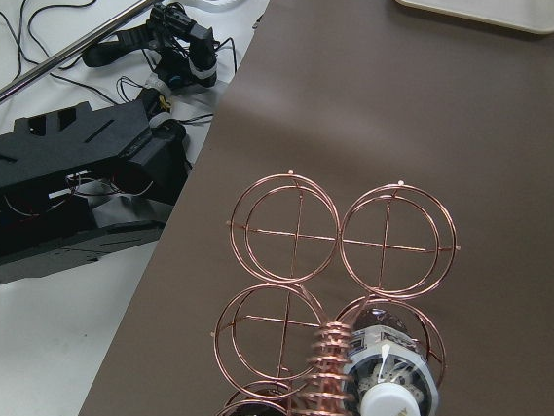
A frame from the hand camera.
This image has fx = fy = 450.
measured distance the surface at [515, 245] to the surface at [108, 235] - 461mm
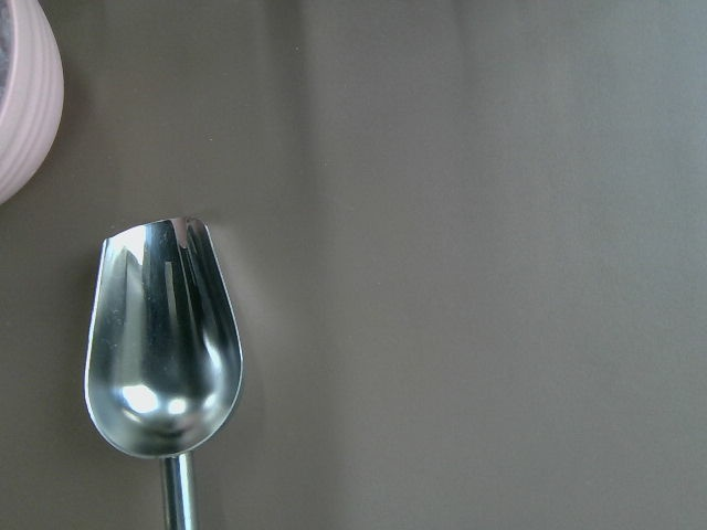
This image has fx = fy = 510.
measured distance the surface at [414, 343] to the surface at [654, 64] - 236mm
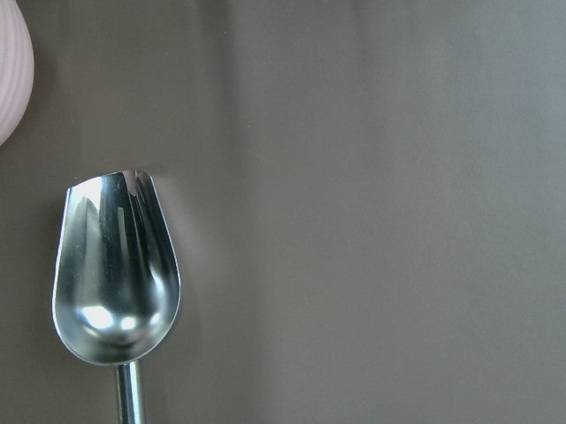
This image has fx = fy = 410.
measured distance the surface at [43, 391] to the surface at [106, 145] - 212mm
